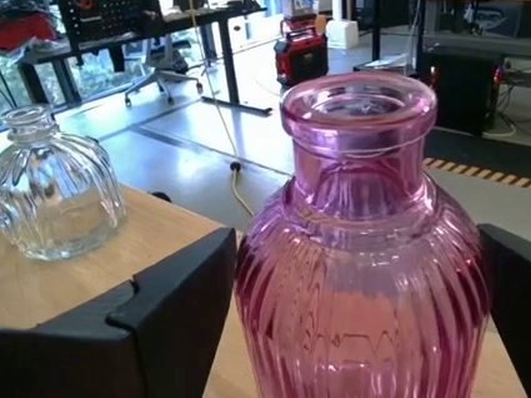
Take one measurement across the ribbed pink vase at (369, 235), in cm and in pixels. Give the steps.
Physical span ≈ 5.4 cm
Opposite edges: (248, 235), (477, 235)
Apparent span = 477 - 248 = 229 px
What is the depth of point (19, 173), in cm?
22.2
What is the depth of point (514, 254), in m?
0.086
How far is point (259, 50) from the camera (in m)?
4.343
